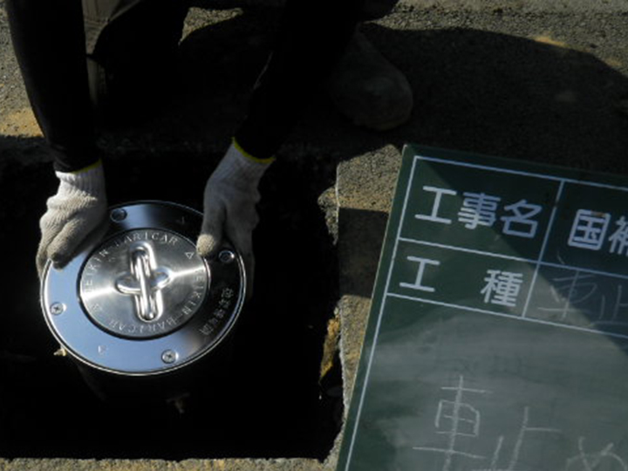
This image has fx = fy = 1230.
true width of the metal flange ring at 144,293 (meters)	0.2
